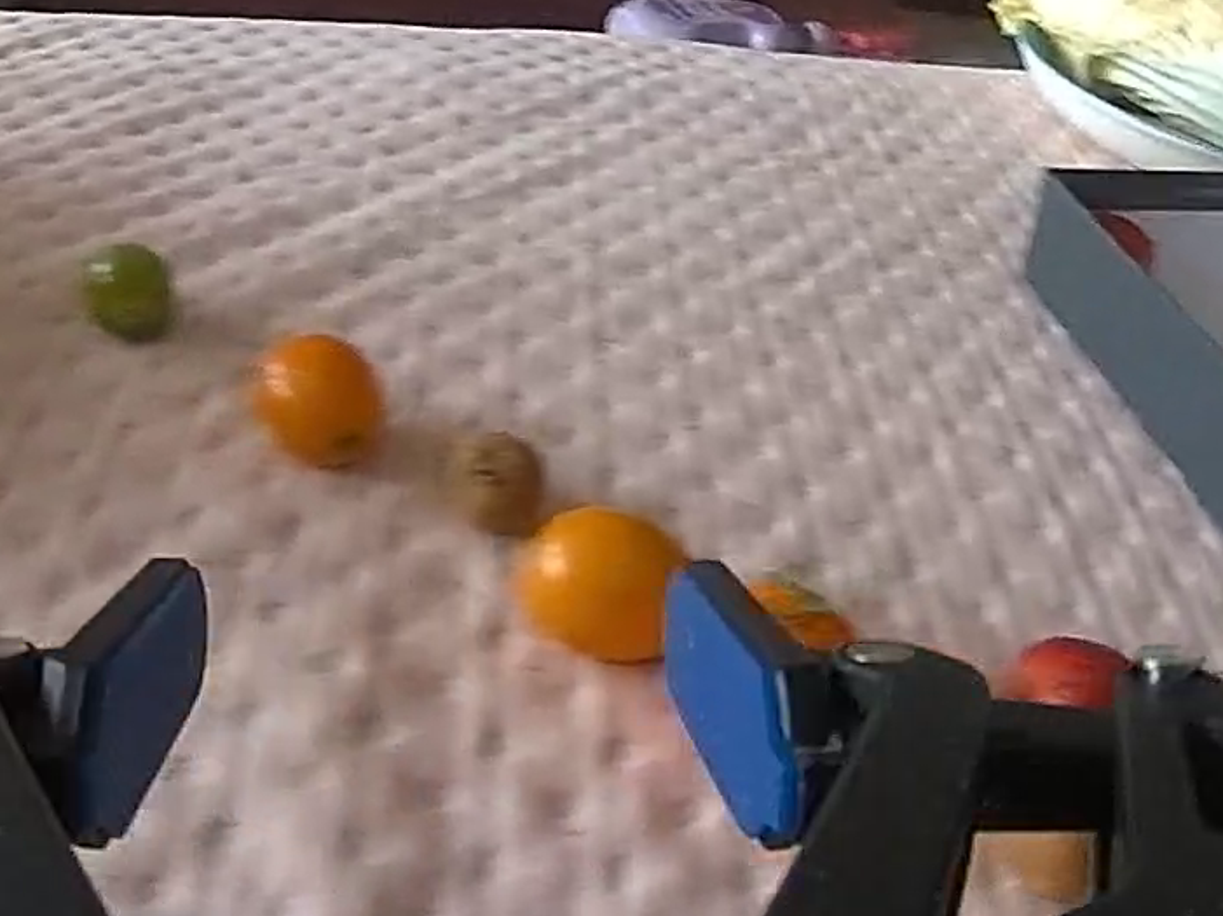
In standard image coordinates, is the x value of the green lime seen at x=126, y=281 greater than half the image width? no
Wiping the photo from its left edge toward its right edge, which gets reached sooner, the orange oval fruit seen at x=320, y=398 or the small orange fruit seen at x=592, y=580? the orange oval fruit
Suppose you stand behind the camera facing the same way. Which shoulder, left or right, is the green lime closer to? left
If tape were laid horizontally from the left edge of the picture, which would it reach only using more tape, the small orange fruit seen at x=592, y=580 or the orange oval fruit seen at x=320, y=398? the small orange fruit
